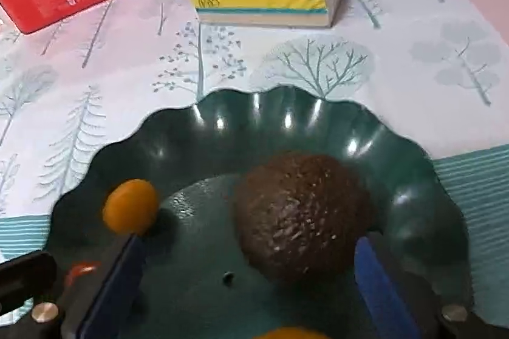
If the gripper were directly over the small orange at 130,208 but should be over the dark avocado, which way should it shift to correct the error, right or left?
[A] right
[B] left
A
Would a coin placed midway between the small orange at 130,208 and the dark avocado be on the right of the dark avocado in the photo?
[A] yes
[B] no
B
